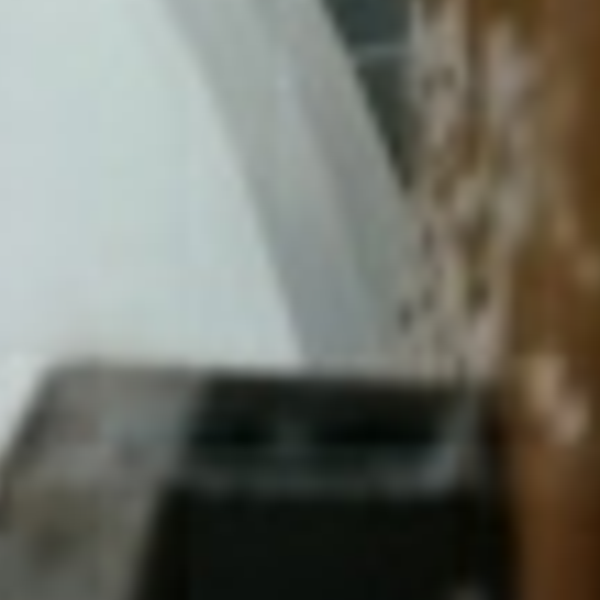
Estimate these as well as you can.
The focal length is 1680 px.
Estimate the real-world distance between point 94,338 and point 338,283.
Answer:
It's about 4.7 cm.
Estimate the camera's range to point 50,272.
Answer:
Somewhere near 21.8 cm.
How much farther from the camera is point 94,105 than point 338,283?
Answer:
By about 2.8 cm.
